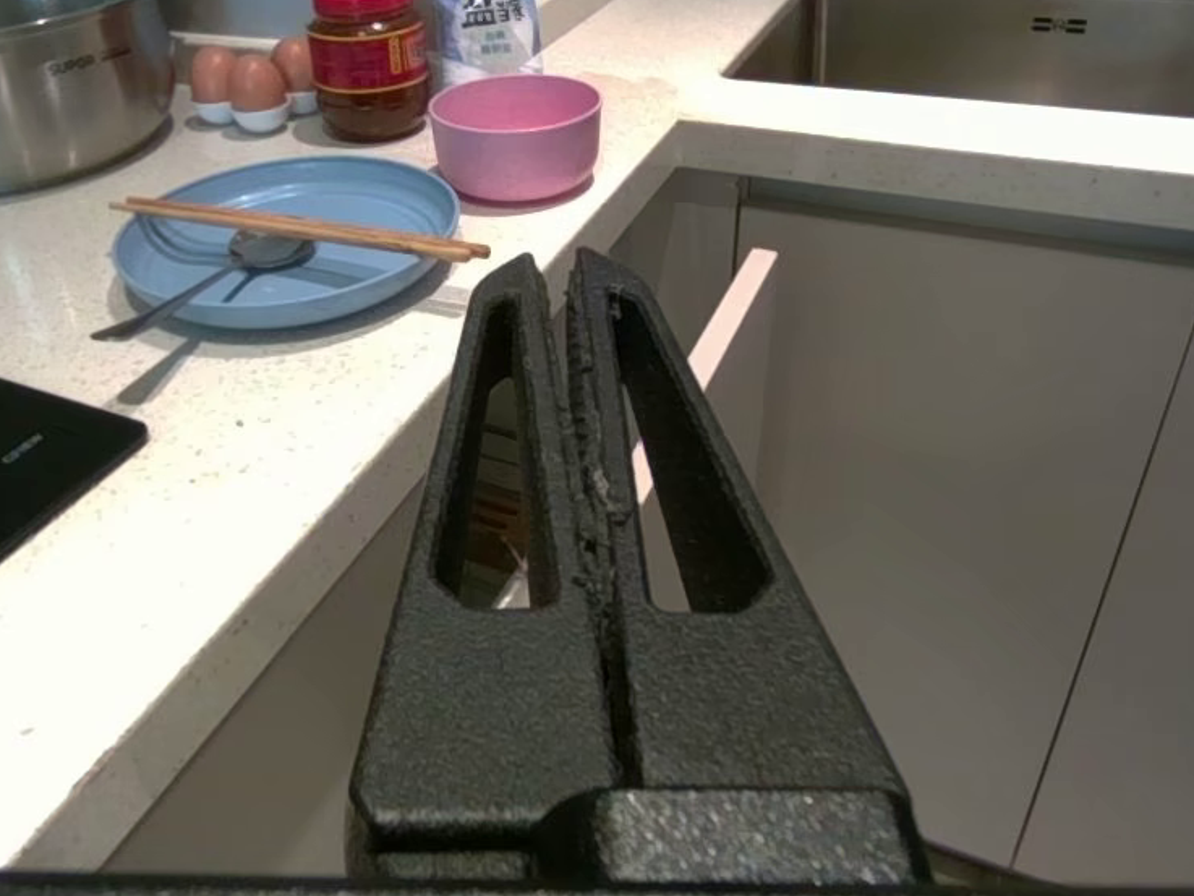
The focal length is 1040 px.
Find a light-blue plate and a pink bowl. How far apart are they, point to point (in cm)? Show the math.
Light-blue plate: pixel (362, 192), depth: about 70.1 cm
Pink bowl: pixel (535, 159), depth: about 66.9 cm
Gap in the image plane: about 11.5 cm
Depth gap = 70.1 - 66.9 = 3.2 cm
Total distance = sqrt(gap in the image plane^2 + depth gap^2) = sqrt(11.5^2 + 3.2^2) = 11.9 cm
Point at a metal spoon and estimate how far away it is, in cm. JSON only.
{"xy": [261, 251], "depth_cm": 61.5}
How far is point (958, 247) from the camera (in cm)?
76.6
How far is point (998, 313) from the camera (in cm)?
77.6
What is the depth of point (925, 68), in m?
1.153
